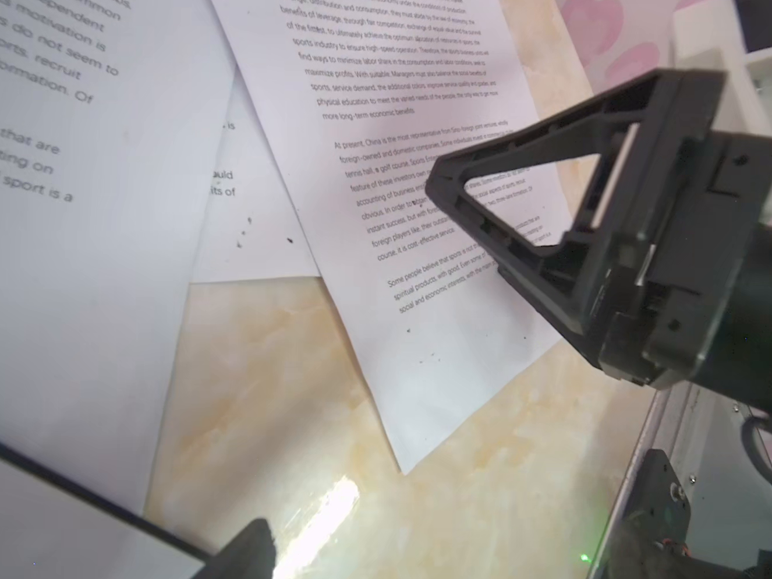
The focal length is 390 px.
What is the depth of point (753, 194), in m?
0.103
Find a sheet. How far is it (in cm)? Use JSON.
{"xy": [252, 237], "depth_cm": 15.5}
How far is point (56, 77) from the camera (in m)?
0.125
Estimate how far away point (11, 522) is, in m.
0.105
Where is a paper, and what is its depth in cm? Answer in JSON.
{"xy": [62, 77], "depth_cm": 12.6}
